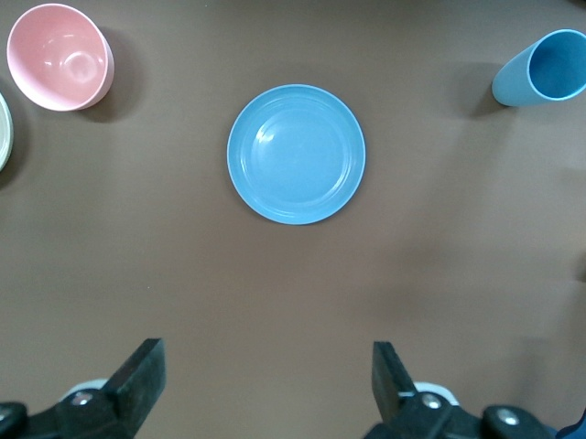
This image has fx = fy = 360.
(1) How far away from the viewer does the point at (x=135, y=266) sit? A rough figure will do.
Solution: The point at (x=135, y=266) is at a depth of 22 inches.
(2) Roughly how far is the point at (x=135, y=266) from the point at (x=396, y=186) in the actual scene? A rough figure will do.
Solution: A straight line from the point at (x=135, y=266) to the point at (x=396, y=186) would be 17 inches long.
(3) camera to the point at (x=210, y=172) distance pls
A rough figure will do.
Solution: The point at (x=210, y=172) sits 21 inches from the camera.
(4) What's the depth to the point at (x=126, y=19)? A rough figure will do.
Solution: Looking through the camera, the point at (x=126, y=19) is about 20 inches away.
